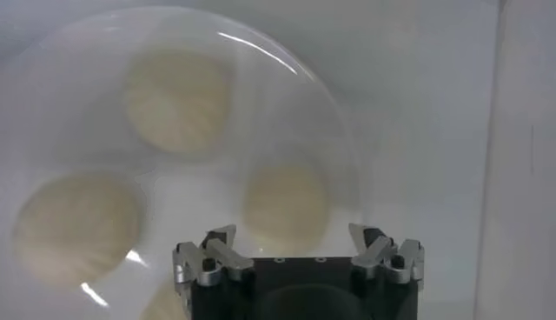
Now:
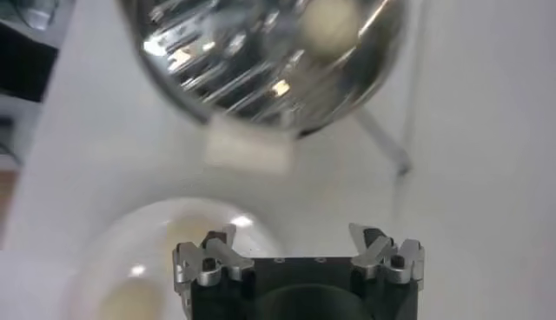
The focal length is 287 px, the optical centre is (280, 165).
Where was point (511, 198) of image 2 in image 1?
out of view
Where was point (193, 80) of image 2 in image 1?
out of view
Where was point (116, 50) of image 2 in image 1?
out of view
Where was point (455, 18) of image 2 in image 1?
out of view
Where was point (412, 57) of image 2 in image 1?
out of view
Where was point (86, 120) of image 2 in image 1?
out of view
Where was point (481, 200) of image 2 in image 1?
out of view
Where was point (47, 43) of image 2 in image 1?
out of view
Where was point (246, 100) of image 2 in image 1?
out of view
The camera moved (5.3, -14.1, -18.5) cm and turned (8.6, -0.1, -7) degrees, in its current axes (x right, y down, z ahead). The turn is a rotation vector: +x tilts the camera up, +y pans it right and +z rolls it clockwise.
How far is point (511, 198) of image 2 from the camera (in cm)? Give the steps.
Match in image 1: out of view, so can't triangulate
Depth by eye ≈ 59.6 cm
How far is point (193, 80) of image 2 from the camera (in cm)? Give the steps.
Match in image 1: out of view, so can't triangulate
Depth by eye ≈ 31.5 cm
